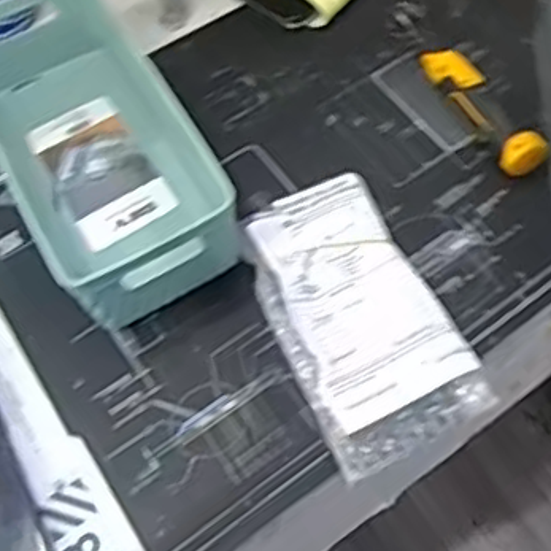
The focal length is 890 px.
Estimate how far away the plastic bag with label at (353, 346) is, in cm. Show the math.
Edges: (297, 192), (425, 445)
True span across the line of sight: about 16.6 cm
Apparent span = sqrt((425 - 297)^2 + (445 - 192)^2) = 284 px
Distance = focal length * true span / apparent span = 890 * 16.6 / 284 = 52.0 cm
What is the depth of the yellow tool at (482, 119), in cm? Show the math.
Edges: (437, 49), (536, 171)
True span across the line of sight: about 10.7 cm
Apparent span = sqrt((536 - 437)^2 + (171 - 49)^2) = 157 px
Distance = focal length * true span / apparent span = 890 * 10.7 / 157 = 60.7 cm
